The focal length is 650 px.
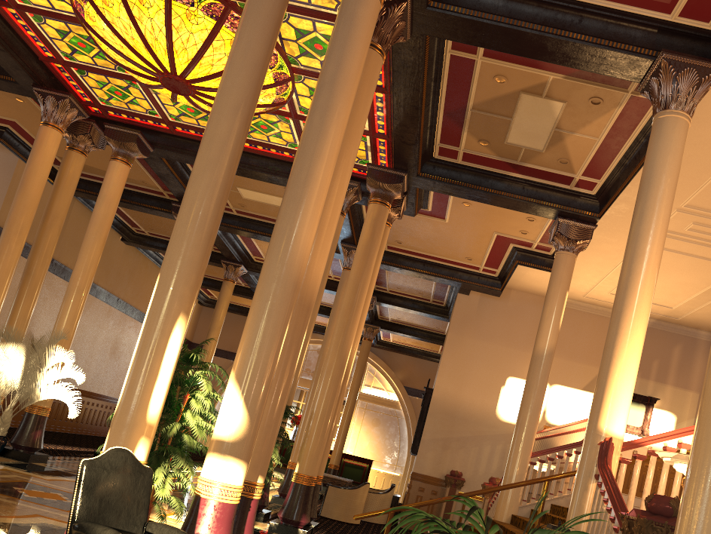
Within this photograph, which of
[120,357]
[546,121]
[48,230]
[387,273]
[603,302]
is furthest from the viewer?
[120,357]

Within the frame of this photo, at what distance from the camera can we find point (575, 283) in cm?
1469

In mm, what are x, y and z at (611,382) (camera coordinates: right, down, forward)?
(2400, 1057, 5867)

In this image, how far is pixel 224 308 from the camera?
63.1ft

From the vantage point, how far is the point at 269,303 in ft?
17.8

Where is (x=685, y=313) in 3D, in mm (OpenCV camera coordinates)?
(7587, 1020, 14582)

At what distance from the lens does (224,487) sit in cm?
502

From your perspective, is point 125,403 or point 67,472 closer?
point 125,403

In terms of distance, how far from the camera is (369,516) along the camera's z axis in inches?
301

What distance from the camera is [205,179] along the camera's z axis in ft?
19.0

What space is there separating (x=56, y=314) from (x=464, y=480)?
38.0 feet

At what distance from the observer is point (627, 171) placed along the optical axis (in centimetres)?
922

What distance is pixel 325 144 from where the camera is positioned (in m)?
5.84

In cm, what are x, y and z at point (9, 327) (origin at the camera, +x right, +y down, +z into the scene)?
(-581, 105, 1147)

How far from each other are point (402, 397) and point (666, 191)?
21.0m

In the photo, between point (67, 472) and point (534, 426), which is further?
point (67, 472)

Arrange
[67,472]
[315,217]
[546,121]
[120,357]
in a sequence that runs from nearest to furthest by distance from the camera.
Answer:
[315,217] < [546,121] < [67,472] < [120,357]

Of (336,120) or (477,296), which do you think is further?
(477,296)

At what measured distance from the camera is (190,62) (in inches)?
356

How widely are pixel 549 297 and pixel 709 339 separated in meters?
7.43

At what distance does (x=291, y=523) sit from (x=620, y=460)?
535 cm

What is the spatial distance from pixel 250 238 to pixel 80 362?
6532 mm

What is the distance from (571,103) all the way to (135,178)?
416 inches
